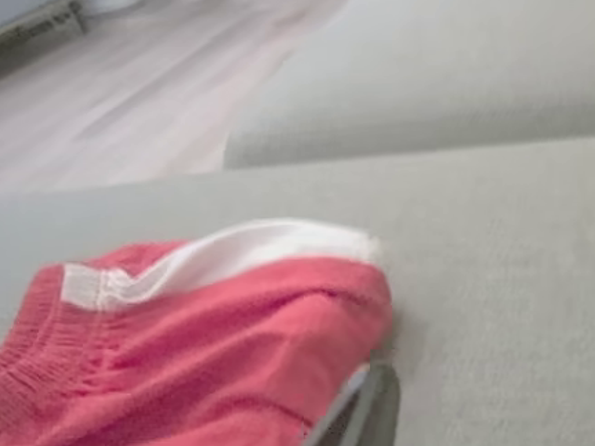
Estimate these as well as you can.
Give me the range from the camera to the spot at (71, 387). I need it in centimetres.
29.5 centimetres.
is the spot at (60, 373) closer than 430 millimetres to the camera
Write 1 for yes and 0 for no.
1
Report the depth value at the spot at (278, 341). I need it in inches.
10.4 inches.
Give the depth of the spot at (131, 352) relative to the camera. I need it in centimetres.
30.3 centimetres.
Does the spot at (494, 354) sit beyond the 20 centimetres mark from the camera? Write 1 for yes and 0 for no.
1
